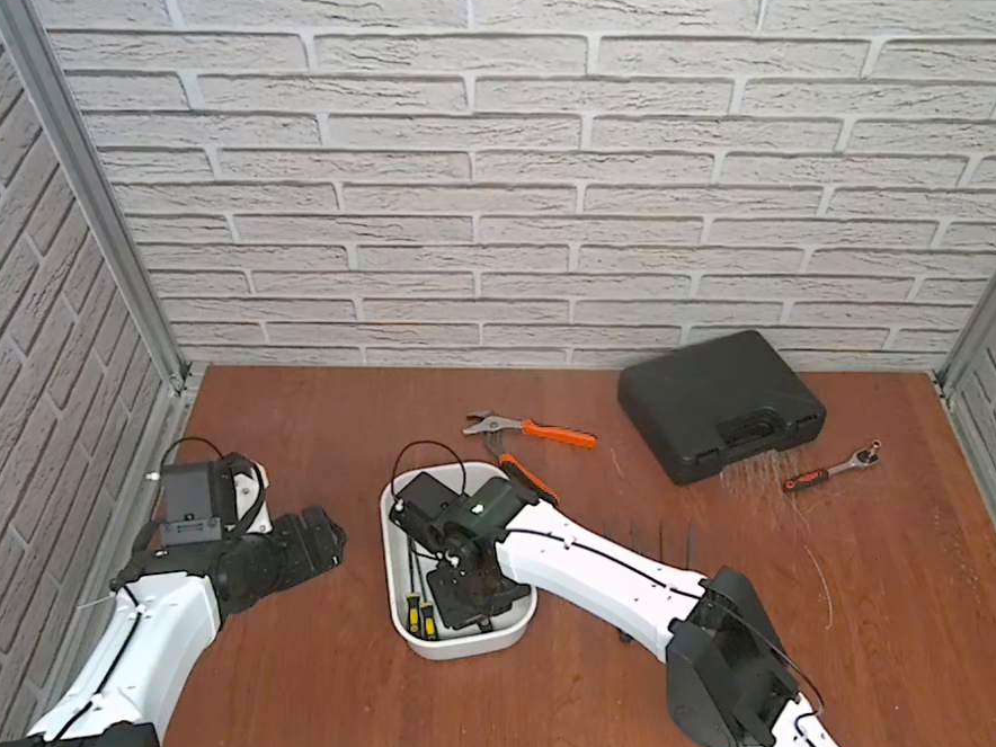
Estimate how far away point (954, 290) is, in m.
1.157
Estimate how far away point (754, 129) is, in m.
0.973
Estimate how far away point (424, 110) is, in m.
0.959
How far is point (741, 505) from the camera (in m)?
1.087
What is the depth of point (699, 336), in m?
1.218
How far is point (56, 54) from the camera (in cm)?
90.3
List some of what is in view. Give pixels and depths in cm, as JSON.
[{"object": "orange handled pliers", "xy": [491, 421], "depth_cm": 116.1}, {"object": "red handled ratchet wrench", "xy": [865, 456], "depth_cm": 111.5}, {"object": "black plastic tool case", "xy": [747, 398], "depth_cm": 114.8}]
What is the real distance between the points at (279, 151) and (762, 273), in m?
0.657
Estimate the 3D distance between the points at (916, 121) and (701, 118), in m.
0.256
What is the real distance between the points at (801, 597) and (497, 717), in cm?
39.5
